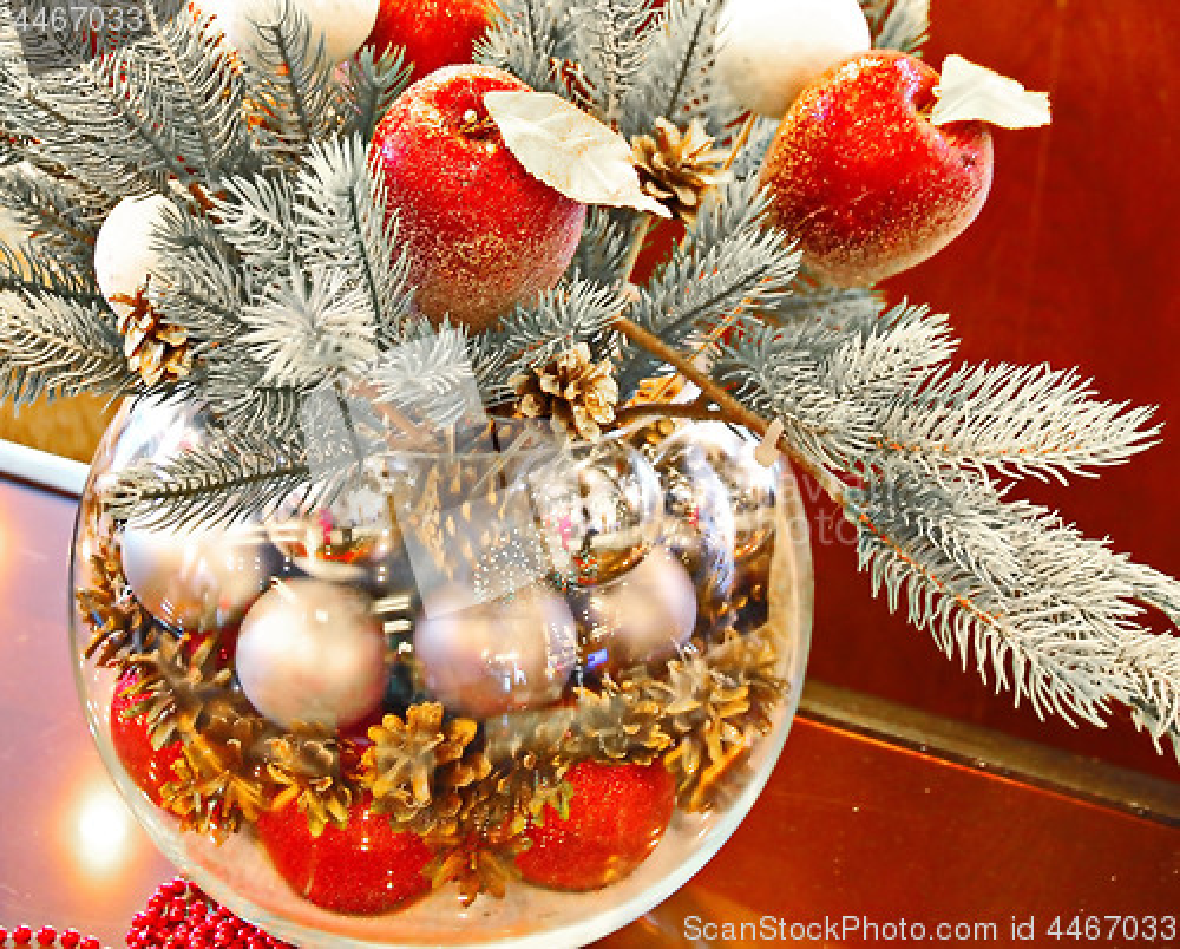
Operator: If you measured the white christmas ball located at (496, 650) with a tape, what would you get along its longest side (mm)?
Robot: Roughly 56 mm
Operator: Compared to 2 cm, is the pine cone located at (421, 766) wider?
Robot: Yes
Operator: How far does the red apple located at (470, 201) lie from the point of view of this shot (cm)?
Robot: Roughly 63.0 cm
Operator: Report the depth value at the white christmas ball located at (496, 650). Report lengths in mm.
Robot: Roughly 671 mm
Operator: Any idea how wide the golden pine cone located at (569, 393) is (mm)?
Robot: Roughly 36 mm
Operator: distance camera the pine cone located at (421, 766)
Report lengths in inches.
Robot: Roughly 26.4 in
